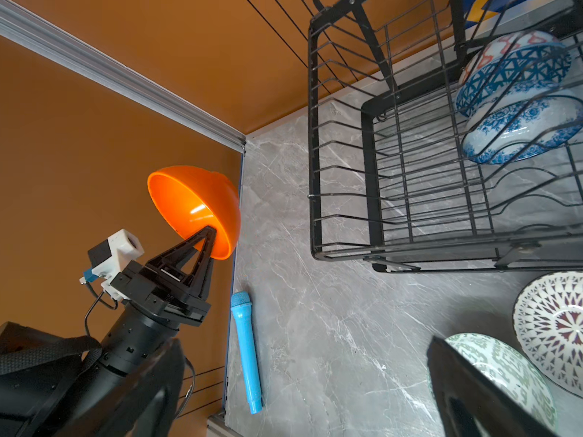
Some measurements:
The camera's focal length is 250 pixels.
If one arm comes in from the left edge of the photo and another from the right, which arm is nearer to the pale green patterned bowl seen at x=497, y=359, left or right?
Right
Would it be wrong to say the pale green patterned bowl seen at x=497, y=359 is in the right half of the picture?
No
